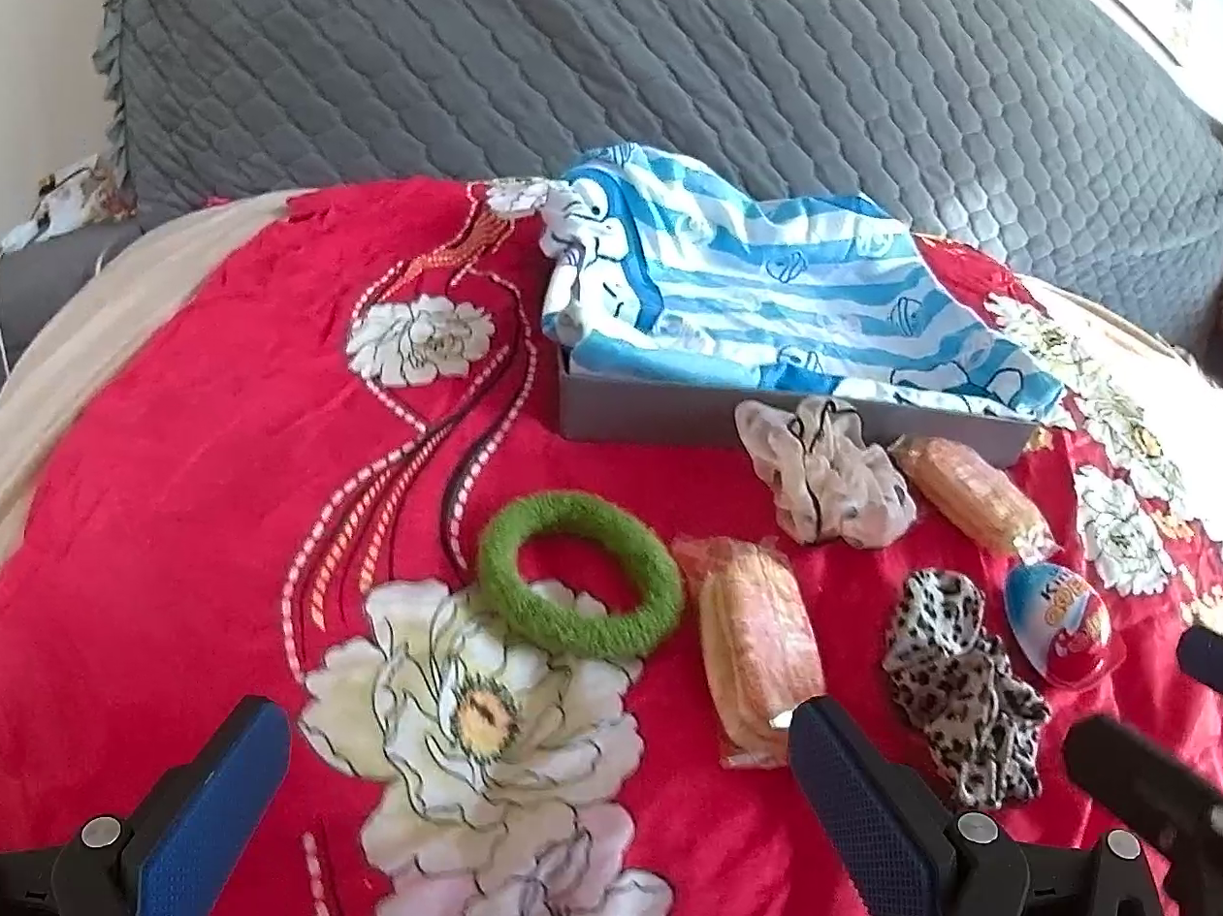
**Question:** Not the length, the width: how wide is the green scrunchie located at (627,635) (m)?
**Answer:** Close to 0.083 m.

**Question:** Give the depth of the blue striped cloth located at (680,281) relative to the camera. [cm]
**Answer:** Around 41.8 cm.

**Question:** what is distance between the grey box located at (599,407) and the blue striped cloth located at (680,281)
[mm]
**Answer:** Estimated: 200 mm.

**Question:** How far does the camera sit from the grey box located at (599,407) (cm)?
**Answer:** Close to 28.4 cm.

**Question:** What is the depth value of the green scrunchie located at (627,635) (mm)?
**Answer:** That's 211 mm.

